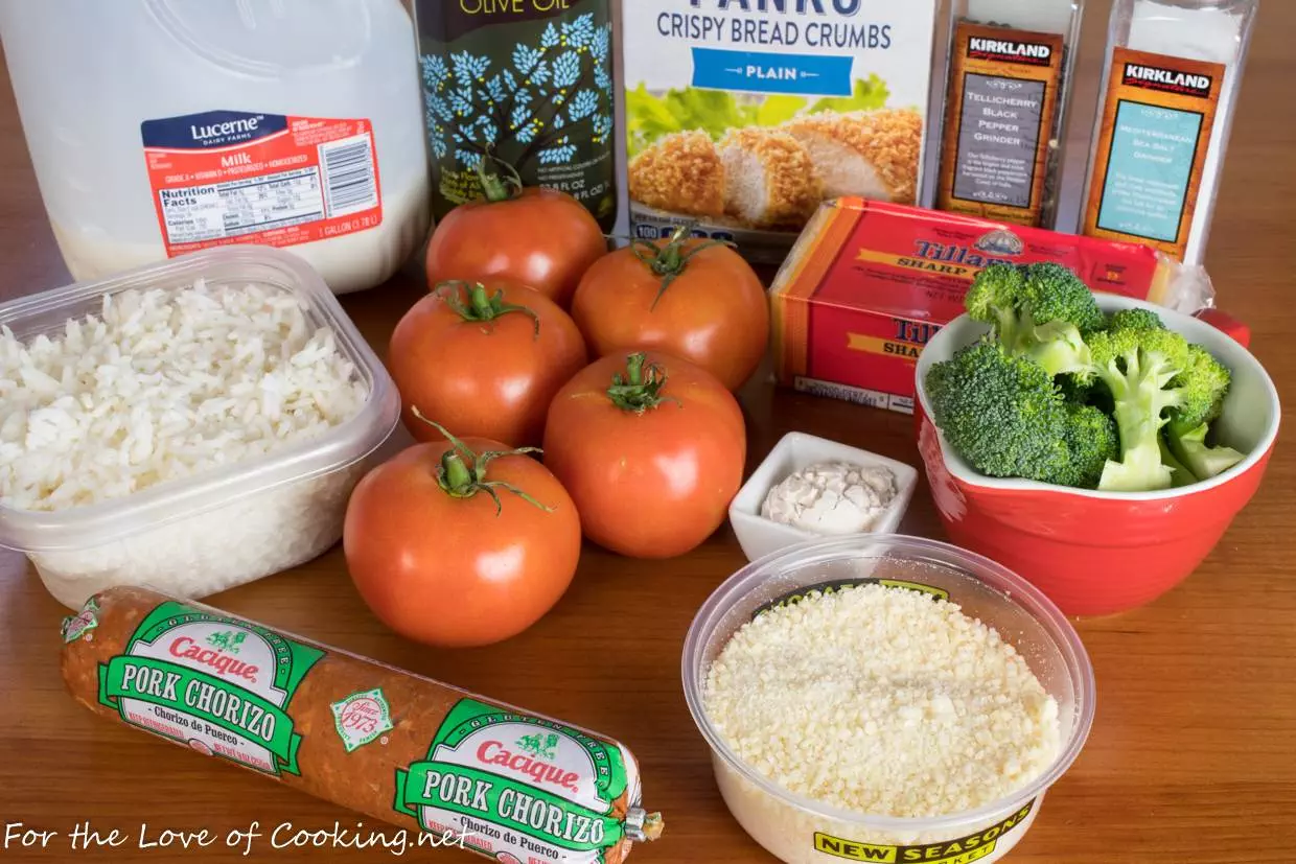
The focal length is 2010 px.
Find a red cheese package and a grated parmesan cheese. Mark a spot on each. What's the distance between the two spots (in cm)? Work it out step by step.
Red cheese package: at (922, 287), depth ≈ 74.5 cm
Grated parmesan cheese: at (881, 703), depth ≈ 59.5 cm
Gap in the image plane ≈ 13.8 cm
Depth gap = 74.5 - 59.5 = 15.0 cm
Total distance = √(gap in the image plane² + depth gap²) = √(13.8² + 15.0²) = 20.4 cm
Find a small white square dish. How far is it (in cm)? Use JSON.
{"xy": [792, 463], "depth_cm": 70.2}
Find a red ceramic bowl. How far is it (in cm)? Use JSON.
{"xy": [1094, 522], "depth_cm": 61.5}
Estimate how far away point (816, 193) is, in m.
0.816
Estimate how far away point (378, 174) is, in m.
0.794
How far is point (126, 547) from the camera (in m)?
0.647
